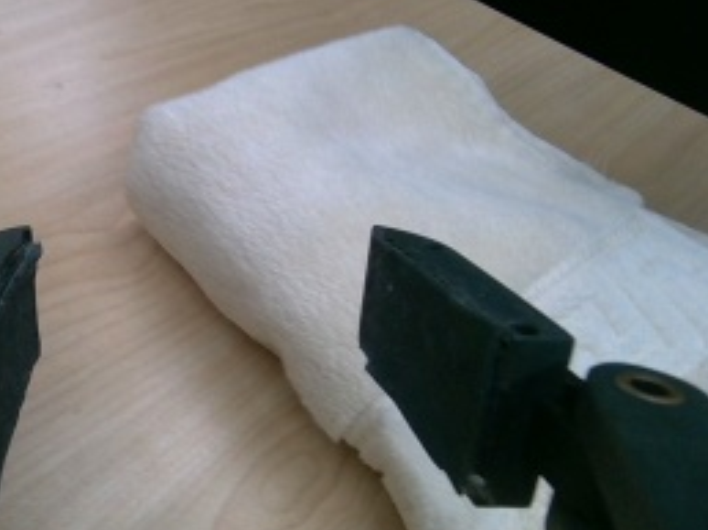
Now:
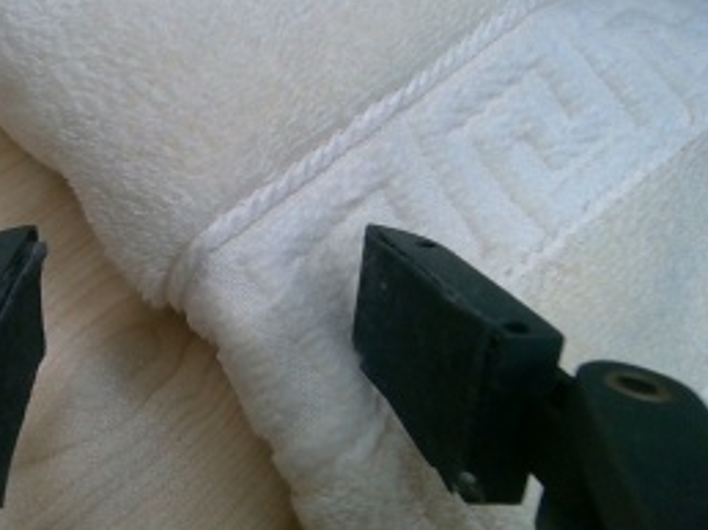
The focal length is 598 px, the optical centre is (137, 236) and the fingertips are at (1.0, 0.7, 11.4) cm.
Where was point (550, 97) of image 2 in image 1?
[603, 320]
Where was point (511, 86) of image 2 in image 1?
[575, 311]
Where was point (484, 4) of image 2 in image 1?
[554, 254]
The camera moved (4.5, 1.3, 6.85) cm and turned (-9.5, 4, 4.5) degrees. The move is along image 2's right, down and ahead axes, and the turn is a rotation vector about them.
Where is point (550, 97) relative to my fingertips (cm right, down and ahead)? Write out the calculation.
In image 1: (603, 320)
Lens distortion: small
Corrected for the turn = (603, 320) rotated by (9.5, -4, -4.5) degrees = (539, 186)
Disparity in y = 186 - 97 = 89 px
Pixels from centre = 186 - 236 = -50 px
Depth = (focal length · move down - pixels from centre · move ahead) / disparity = (598 · 1.3 - (-50) · 6.85) / 89 = (777.4 - (-342.5)) / 89 = 1119.9 / 89 = 12.6 cm
Right of the camera = (x - centre x) · depth / focal length = (550 - 137) · 12.6 / 598 = 8.7 cm
Down from the camera = (y - centre y) · depth / focal length = (97 - 236) · 12.6 / 598 = -2.9 cm
From the fingertips = (right, down, depth) - fingertips = (8.7, -2.9, 12.6) - (1.0, 0.7, 11.4) = (7.7, -3.6, 1.2) cm
Between the fingers? no
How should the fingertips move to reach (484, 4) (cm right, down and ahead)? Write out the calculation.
In image 1: (554, 254)
Lens distortion: small
Corrected for the turn = (554, 254) rotated by (9.5, -4, -4.5) degrees = (496, 125)
Disparity in y = 125 - 4 = 121 px
Pixels from centre = 125 - 236 = -111 px
Depth = (focal length · move down - pixels from centre · move ahead) / disparity = (598 · 1.3 - (-111) · 6.85) / 121 = (777.4 - (-760.35)) / 121 = 1537.75 / 121 = 12.7 cm
Right of the camera = (x - centre x) · depth / focal length = (484 - 137) · 12.7 / 598 = 7.4 cm
Down from the camera = (y - centre y) · depth / focal length = (4 - 236) · 12.7 / 598 = -4.9 cm
From the fingertips = (right, down, depth) - fingertips = (7.4, -4.9, 12.7) - (1.0, 0.7, 11.4) = (6.4, -5.6, 1.3) cm
Between the fingers? no
